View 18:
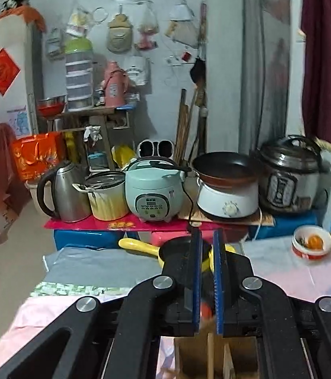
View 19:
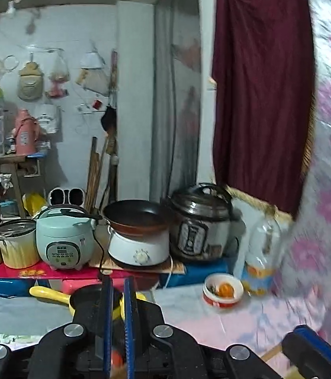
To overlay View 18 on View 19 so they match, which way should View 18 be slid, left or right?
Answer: Left
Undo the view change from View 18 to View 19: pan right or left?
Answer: Left
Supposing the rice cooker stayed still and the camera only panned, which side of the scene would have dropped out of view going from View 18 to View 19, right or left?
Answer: Left
